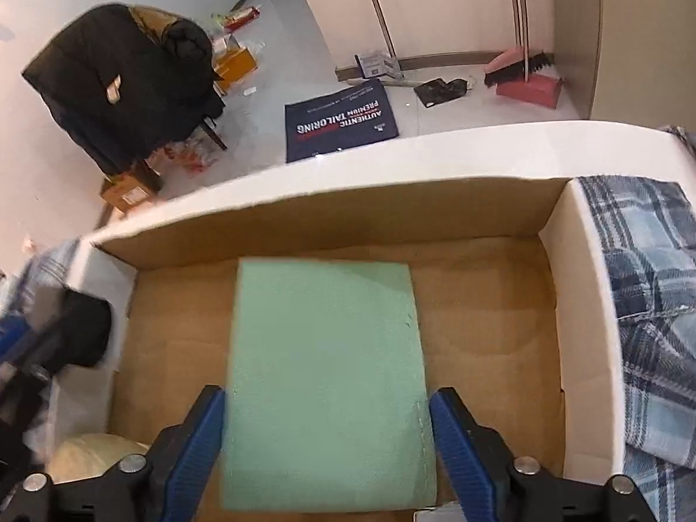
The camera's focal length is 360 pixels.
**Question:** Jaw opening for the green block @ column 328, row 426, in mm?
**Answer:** Roughly 69 mm

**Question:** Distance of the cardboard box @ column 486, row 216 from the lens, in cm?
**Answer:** Roughly 12.7 cm

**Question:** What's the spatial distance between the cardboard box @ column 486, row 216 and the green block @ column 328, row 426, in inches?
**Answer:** Roughly 3.8 in

